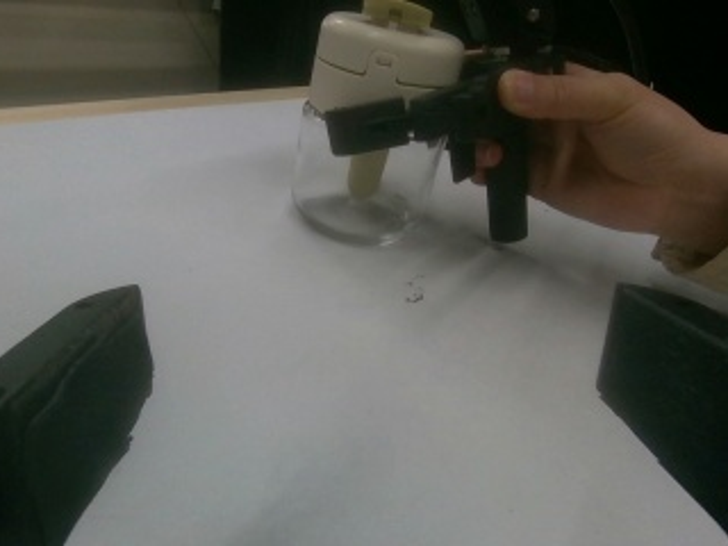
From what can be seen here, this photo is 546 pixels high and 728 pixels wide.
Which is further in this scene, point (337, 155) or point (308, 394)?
point (337, 155)

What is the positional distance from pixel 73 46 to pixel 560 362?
5.300 ft

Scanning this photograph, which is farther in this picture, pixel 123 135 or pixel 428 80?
pixel 123 135

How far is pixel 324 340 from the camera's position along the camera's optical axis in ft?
0.717

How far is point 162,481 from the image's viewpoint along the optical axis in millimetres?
147

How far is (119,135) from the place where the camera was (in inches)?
14.05

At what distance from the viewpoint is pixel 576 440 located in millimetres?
203

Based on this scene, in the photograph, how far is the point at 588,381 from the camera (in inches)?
9.34

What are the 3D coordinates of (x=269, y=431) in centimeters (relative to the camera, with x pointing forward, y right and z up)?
(17.1, -3.3, -5.6)

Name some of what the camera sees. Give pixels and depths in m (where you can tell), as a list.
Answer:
- clear glass jar (365, 189)
- cream lid (385, 55): 0.239 m

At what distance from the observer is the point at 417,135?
24.3 centimetres

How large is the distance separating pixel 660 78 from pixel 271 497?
790 mm

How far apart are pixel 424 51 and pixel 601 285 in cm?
18.5

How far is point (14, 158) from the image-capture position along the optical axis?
294 millimetres

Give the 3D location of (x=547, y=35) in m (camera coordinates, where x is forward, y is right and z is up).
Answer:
(0.250, 0.090, 0.118)

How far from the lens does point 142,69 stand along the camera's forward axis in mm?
1550

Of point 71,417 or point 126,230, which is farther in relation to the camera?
point 126,230

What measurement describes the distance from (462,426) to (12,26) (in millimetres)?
1580
